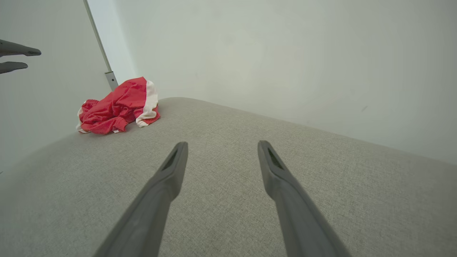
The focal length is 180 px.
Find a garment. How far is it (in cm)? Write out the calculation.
Location: (127, 105)
Edges: (78, 117), (157, 98)
Size in the image = √((157 − 78)² + (117 − 98)²) = 81 px
True size ≈ 17.5 cm
Distance = focal length × true size ÷ size in the image = 180 × 17.5 ÷ 81 = 38.9 cm
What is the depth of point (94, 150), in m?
0.313
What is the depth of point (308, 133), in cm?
30.4
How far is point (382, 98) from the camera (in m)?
0.378
